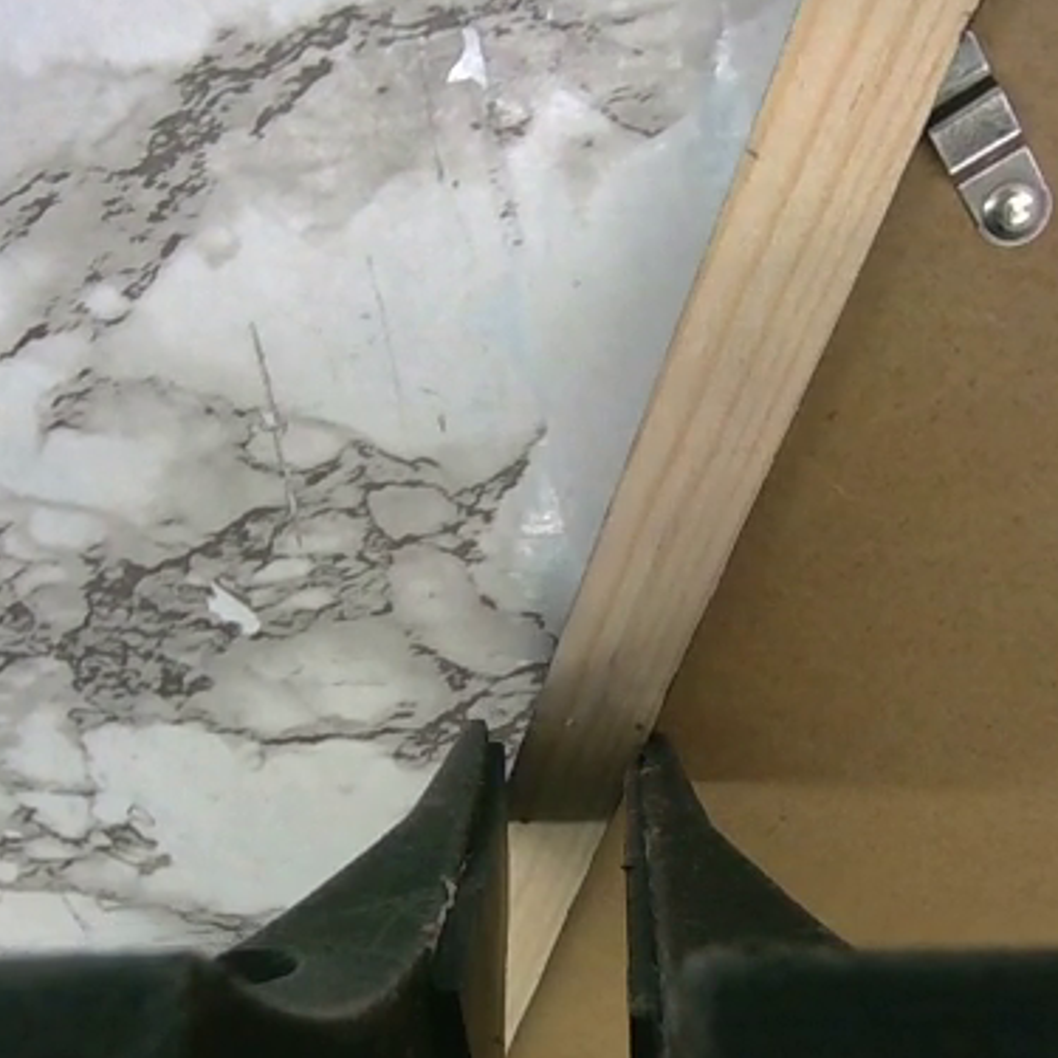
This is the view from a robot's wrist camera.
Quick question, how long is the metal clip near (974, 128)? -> 2.0 cm
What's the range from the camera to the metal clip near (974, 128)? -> 11.7 cm
